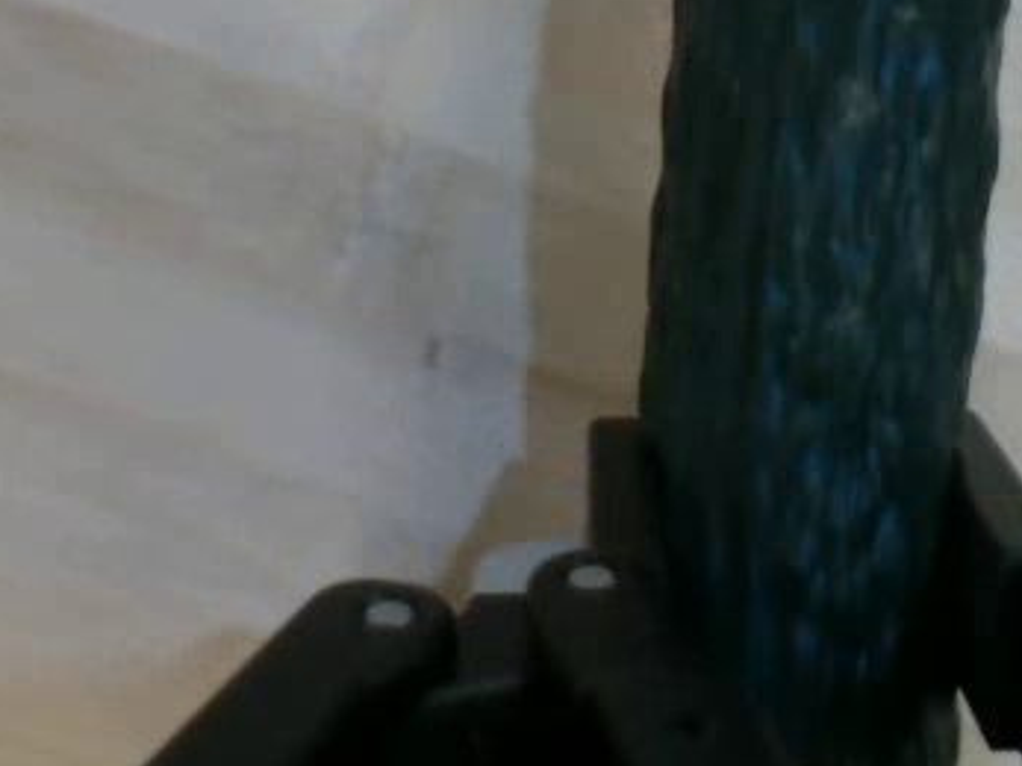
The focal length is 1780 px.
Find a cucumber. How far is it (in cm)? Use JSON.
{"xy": [840, 213], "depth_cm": 15.4}
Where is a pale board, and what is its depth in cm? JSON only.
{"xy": [45, 187], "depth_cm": 24.1}
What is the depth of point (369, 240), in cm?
24.3
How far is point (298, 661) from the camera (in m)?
0.127
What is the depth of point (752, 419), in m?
0.156
